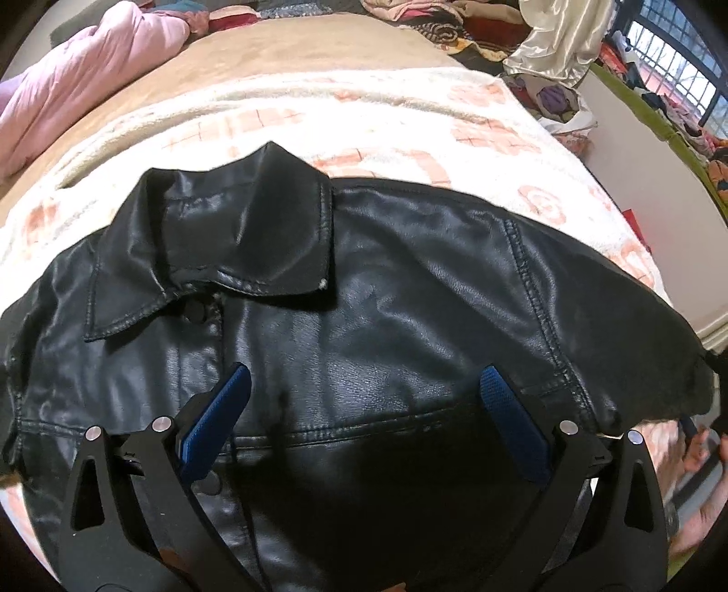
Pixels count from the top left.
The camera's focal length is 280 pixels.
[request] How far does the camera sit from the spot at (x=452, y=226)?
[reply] ~18.3 centimeters.
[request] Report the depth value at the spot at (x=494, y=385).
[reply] ~10.0 centimeters.
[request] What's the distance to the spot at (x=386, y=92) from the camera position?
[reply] ~32.1 centimeters.
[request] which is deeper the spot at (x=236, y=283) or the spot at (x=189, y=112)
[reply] The spot at (x=189, y=112).
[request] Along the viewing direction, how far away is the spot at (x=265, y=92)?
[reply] ~30.2 centimeters.
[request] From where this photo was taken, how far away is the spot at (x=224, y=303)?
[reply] ~15.6 centimeters.
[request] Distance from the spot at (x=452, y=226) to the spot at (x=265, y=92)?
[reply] ~32.7 centimeters.
